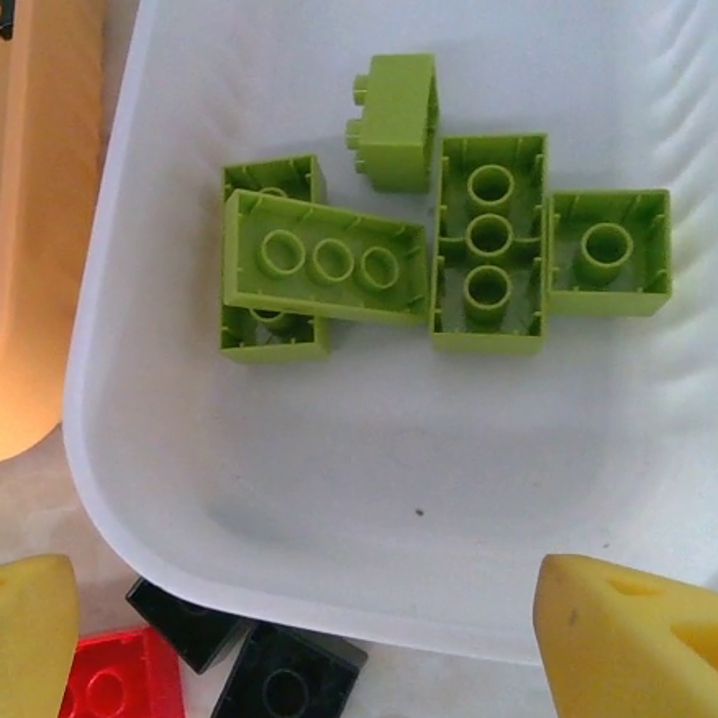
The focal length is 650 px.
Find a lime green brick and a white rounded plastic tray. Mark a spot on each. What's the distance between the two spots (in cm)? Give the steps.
Lime green brick: pixel (392, 136), depth ~ 19.2 cm
White rounded plastic tray: pixel (381, 492), depth ~ 19.9 cm
Gap across the image ~ 10.7 cm
Depth gap = 19.9 - 19.2 = 0.7 cm
Total distance = sqrt(gap across the image**2 + depth gap**2) = sqrt(10.7**2 + 0.7**2) = 10.7 cm
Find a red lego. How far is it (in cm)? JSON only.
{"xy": [123, 686], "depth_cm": 18.3}
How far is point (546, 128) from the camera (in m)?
0.213
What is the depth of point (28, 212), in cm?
18.6
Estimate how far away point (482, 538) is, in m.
0.189
